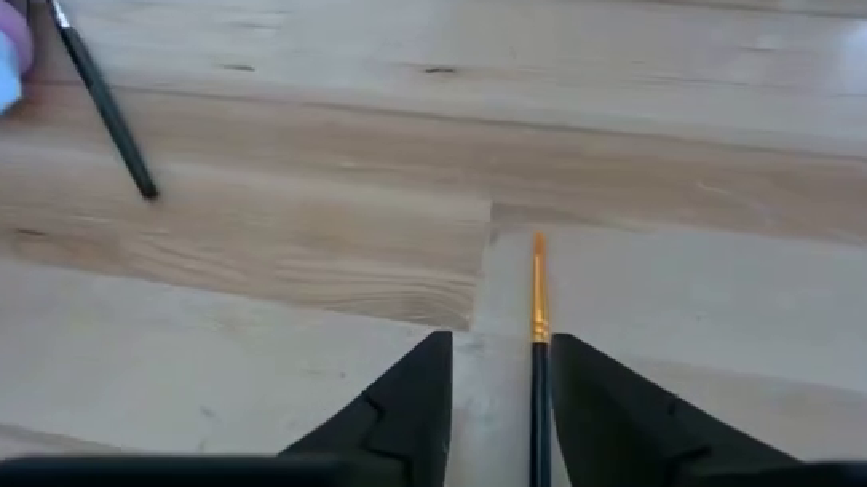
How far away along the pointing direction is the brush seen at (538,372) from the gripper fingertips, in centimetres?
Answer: 1.3
